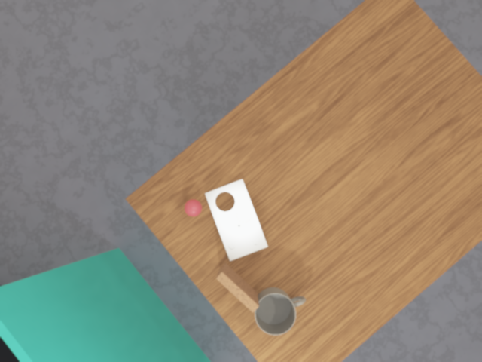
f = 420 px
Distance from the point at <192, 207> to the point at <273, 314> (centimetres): 33.0
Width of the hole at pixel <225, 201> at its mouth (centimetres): 5.1
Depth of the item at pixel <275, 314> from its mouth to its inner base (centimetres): 7.7
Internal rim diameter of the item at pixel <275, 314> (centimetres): 9.1
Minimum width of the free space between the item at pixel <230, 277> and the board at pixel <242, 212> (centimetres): 1.2
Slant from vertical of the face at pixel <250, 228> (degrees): 90
